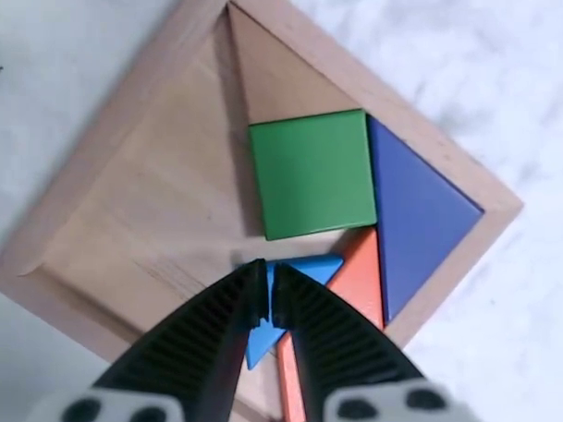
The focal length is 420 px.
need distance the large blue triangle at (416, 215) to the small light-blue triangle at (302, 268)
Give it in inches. About 1.5 in, straight-line.
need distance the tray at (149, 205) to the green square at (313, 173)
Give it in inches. About 2.1 in, straight-line.
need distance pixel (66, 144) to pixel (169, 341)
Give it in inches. About 2.8 in, straight-line.
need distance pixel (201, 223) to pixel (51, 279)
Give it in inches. About 2.0 in, straight-line.
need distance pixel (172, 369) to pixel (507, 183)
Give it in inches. About 4.6 in, straight-line.
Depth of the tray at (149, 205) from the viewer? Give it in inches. About 5.1 in.
